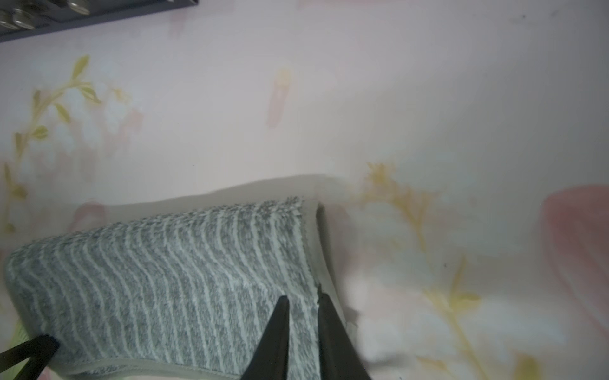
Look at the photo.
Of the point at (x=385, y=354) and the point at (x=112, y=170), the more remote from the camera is the point at (x=112, y=170).
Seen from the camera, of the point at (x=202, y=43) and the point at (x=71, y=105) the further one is the point at (x=71, y=105).
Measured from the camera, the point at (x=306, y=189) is 5.3 in away.
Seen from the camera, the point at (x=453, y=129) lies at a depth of 4.3 in.
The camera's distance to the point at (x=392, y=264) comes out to 4.8 in.
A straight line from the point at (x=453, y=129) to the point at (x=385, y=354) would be 5.0 in long.
